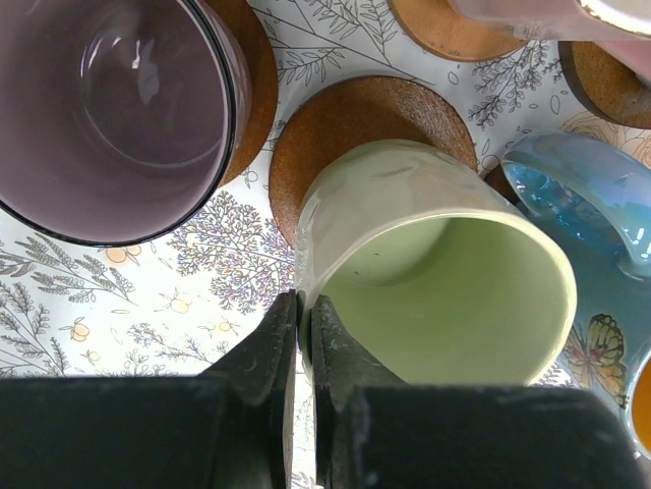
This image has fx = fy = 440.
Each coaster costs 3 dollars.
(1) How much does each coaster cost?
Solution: 3 dollars
(2) Distance from camera to the mauve cup near 80,113: does it exceed 15 cm?
Solution: yes
(3) the depth at the coaster near 355,116? No need to be exact.
Solution: ~22 cm
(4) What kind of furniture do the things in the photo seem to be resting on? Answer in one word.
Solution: Table
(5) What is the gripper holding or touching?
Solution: The rim of a pale green cup
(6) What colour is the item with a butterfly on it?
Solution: The item with the butterfly is blue.
(7) What's the depth of the surface at 228,306 in this frame? No need to be exact.
Solution: ~27 cm
